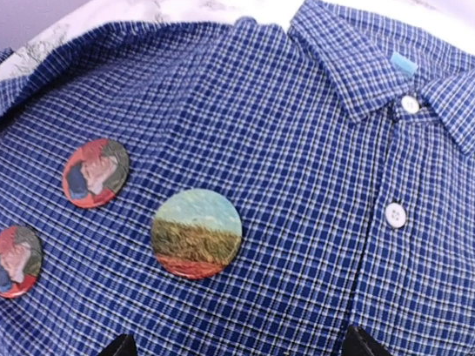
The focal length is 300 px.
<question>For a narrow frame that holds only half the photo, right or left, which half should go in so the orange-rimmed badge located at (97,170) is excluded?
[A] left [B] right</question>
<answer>B</answer>
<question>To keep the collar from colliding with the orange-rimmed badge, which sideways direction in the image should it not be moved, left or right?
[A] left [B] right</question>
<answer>A</answer>
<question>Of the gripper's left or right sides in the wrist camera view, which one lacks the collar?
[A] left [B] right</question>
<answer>A</answer>
